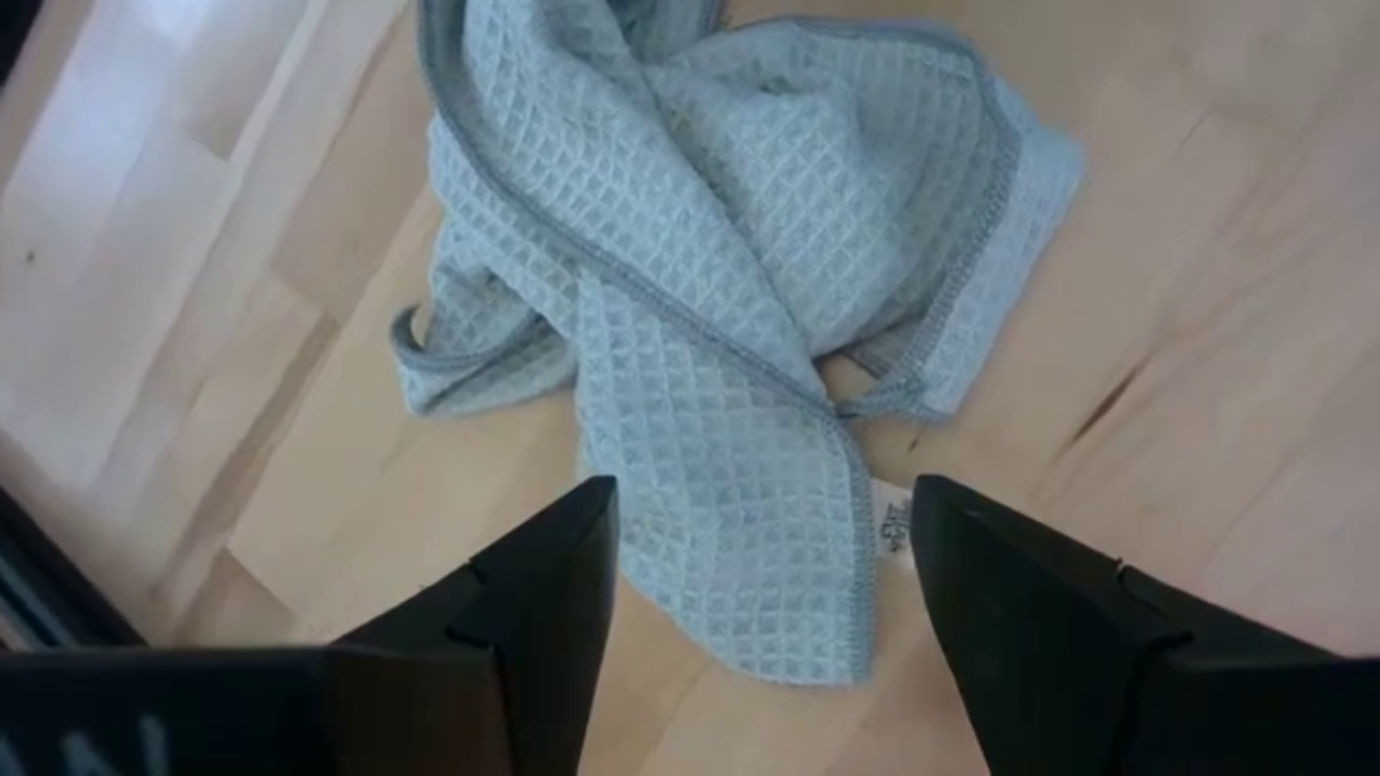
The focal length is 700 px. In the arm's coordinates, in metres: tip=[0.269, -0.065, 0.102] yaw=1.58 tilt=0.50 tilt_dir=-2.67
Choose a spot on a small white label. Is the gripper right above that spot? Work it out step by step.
Small white label: pixel (889, 494)
Spot straight below the gripper: (813, 491)
Gap right in the picture ≈ 0.023 m
Gap up in the picture ≈ -0.001 m
Picture right, in the arm's axes = (cos(yaw), sin(yaw)) = (cos(1.58), sin(1.58)) = (-0.009, 1.000)
Picture up, in the arm's axes = (-sin(yaw), cos(yaw)) = (-1.000, -0.009)
Move = gap right × picture right + gap up × picture up = 0.023 × (-0.009, 1.000) + (-0.001) × (-1.000, -0.009) = (0.001, 0.023) m
Target = tip + move = (0.269, -0.065) + (0.001, 0.023) = (0.270, -0.042) m
Length of the move = √(0.001² + 0.023²) = 0.023 m
Lined up (within 0.02 m)? 0.023 ≥ 0.02, so no
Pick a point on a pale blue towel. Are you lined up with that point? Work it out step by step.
Pale blue towel: pixel (755, 197)
Spot straight below the gripper: (813, 491)
Gap right in the picture ≈ -0.014 m
Gap up in the picture ≈ 0.089 m
Picture right, in the arm's axes = (cos(yaw), sin(yaw)) = (cos(1.58), sin(1.58)) = (-0.009, 1.000)
Picture up, in the arm's axes = (-sin(yaw), cos(yaw)) = (-1.000, -0.009)
Move = gap right × picture right + gap up × picture up = -0.014 × (-0.009, 1.000) + 0.089 × (-1.000, -0.009) = (-0.089, -0.015) m
Target = tip + move = (0.269, -0.065) + (-0.089, -0.015) = (0.180, -0.080) m
Length of the move = √((-0.089)² + (-0.015)²) = 0.090 m
Lined up (within 0.02 m)? 0.090 ≥ 0.02, so no
